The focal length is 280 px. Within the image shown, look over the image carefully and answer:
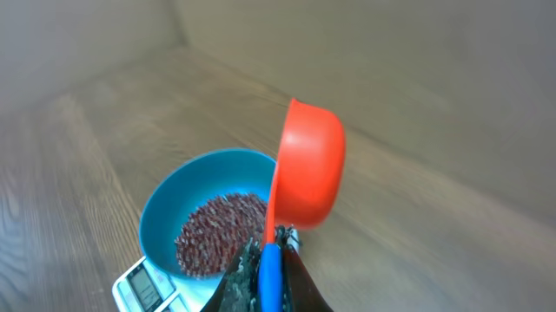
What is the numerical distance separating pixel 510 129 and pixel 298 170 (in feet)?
1.073

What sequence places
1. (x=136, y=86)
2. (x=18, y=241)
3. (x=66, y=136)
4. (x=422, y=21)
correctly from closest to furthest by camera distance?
(x=422, y=21) → (x=18, y=241) → (x=66, y=136) → (x=136, y=86)

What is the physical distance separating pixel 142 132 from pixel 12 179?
0.878ft

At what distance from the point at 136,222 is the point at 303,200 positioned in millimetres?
402

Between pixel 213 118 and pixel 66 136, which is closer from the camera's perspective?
pixel 213 118

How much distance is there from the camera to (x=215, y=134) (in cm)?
57.1

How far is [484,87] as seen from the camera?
0.313 metres

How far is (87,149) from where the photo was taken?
60.9 cm

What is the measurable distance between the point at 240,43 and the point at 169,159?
1.092 feet

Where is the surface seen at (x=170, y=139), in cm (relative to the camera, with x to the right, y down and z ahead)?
(-21.7, -3.0, 58.3)

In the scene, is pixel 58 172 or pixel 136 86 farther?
pixel 136 86

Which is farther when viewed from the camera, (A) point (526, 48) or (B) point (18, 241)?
(B) point (18, 241)

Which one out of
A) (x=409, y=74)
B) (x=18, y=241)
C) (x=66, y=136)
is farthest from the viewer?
(x=66, y=136)

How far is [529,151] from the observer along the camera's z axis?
1.022 ft

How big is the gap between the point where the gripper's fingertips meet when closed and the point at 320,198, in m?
0.033

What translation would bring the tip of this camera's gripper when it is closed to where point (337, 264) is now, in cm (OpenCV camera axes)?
(7.5, 9.8, 24.4)

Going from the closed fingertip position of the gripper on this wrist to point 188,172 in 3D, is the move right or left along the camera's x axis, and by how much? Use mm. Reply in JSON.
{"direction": "left", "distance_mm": 111}

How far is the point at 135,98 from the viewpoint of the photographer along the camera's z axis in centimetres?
75.0

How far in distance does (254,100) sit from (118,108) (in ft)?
1.192

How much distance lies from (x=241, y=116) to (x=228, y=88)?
0.455 feet

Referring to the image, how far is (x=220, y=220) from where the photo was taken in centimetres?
35.3

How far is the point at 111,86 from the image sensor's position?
2.735 ft

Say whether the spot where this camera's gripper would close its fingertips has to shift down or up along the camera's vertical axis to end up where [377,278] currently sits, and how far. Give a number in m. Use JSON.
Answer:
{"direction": "down", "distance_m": 0.107}

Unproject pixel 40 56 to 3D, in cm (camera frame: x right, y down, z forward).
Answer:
(-65.7, -27.4, 78.0)

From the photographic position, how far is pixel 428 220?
0.362m

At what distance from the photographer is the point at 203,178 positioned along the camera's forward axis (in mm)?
374

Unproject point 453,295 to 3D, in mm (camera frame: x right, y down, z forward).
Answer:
(188, 150, 295)
